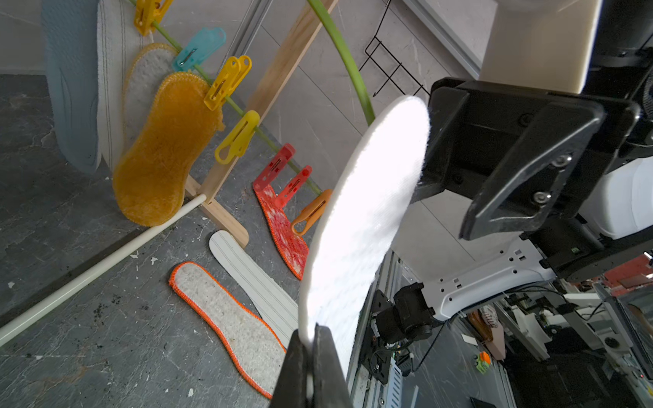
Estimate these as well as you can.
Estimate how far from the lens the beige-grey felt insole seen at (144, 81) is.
I'd estimate 23.2 cm.
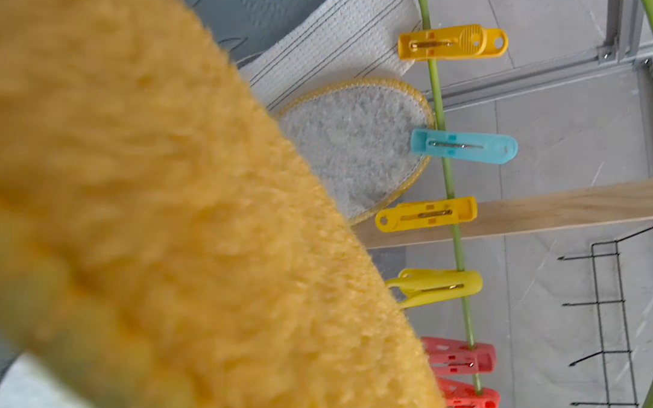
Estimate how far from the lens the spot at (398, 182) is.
I'd estimate 24.9 cm.
